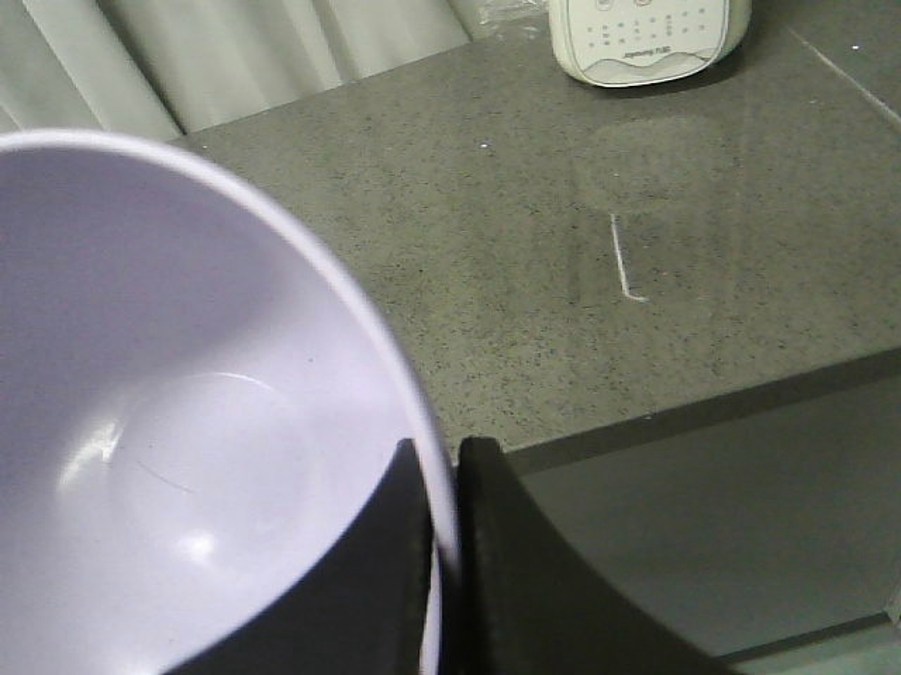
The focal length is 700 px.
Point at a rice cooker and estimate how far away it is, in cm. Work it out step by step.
Location: (648, 35)
Opposite edges: (552, 44), (738, 44)
Size in pixels = 738 - 552 = 186 px
Physical size: about 18.6 cm
Depth = focal length * physical size / size in pixels = 700 * 18.6 / 186 = 70.0 cm
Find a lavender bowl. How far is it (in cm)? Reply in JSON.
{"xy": [169, 436], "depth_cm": 16.6}
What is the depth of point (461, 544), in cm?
9.7
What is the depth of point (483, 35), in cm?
94.3
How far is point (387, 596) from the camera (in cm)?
7.1
